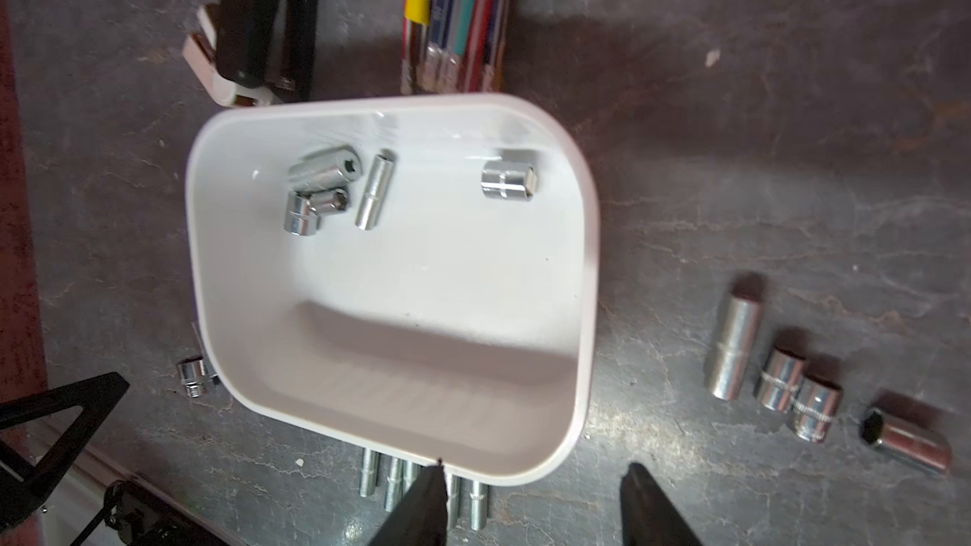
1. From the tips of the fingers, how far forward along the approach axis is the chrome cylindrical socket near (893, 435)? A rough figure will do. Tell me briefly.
59 millimeters in the pointing direction.
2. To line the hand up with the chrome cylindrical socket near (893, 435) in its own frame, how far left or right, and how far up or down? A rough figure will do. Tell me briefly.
It's 158 millimeters right and 46 millimeters down.
